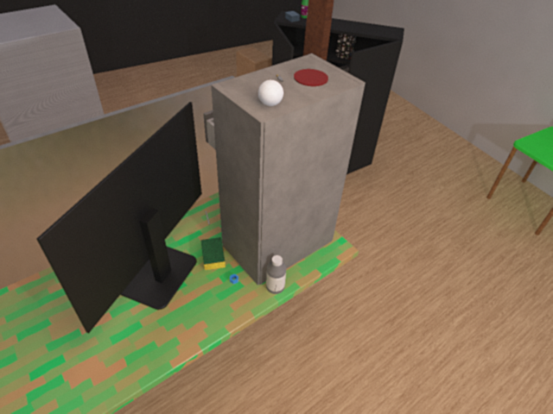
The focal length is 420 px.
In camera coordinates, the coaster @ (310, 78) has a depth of 3.5 feet.
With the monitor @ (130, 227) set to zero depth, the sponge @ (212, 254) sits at 0.9 feet.
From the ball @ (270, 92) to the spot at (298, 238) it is 1.7 feet.
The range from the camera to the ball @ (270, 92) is 3.0 feet.
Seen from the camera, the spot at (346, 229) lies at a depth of 8.6 feet.
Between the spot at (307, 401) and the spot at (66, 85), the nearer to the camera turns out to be the spot at (307, 401).
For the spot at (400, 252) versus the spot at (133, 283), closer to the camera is the spot at (133, 283).
